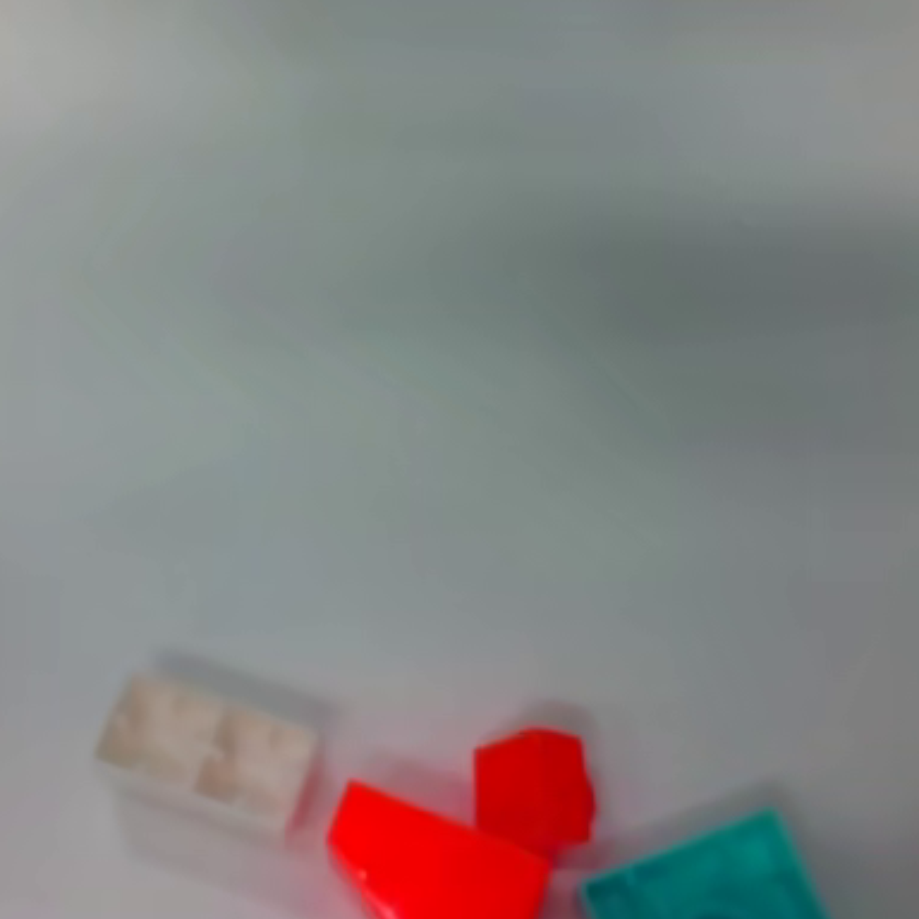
The length of the white block is what? Tell me briefly.

Maybe 0.031 m.

gripper aperture needed for the white block? Tell me briefly.

0.017 m, roughly.

From this vantage point, how far off is the white block? Tell me briefly.

0.216 m from the camera.

